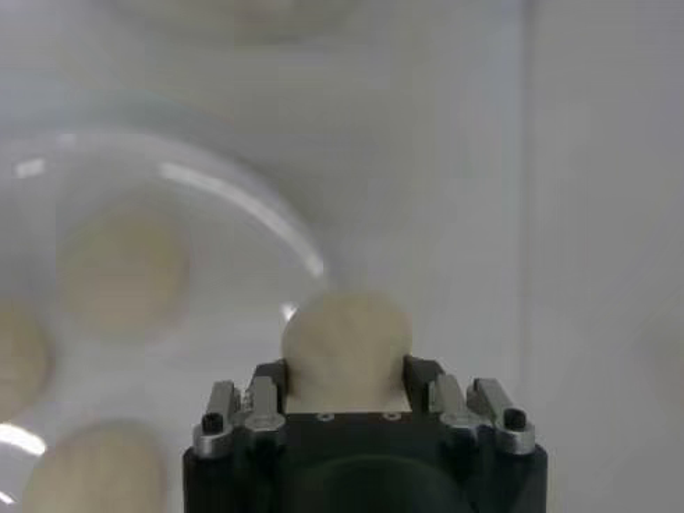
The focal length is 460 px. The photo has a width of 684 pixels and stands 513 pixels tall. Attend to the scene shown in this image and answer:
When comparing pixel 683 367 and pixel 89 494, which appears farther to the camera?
pixel 683 367

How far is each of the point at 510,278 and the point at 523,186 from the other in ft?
0.30

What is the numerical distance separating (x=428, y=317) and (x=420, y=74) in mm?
215

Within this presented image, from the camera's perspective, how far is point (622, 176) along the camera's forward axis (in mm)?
507

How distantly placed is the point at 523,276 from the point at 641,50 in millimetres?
306

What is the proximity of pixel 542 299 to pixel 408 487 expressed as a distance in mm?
368

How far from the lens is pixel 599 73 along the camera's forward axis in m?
0.50

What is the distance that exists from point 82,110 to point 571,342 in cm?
47.6

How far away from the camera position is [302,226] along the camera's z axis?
1.106ft

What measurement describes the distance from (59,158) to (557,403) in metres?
0.48

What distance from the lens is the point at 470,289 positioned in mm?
425

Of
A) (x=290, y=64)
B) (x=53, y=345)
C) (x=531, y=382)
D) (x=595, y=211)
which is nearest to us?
(x=53, y=345)

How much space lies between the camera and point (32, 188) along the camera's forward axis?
0.908 ft

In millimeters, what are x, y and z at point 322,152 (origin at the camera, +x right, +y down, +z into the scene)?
(-16, -84, 373)

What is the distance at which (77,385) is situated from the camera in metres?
0.29

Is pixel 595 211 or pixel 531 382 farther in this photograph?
pixel 595 211

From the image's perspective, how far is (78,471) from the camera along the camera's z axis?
0.949 ft

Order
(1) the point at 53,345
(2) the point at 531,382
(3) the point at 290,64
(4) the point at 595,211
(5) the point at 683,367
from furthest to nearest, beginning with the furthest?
1. (5) the point at 683,367
2. (4) the point at 595,211
3. (2) the point at 531,382
4. (3) the point at 290,64
5. (1) the point at 53,345

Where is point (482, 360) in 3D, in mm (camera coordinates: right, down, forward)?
(130, 96, 428)

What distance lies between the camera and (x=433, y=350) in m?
0.41

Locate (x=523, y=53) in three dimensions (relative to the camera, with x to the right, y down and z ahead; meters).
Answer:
(0.177, -0.198, 0.457)

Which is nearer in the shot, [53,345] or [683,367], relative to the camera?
[53,345]

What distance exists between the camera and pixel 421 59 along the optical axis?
0.41 meters
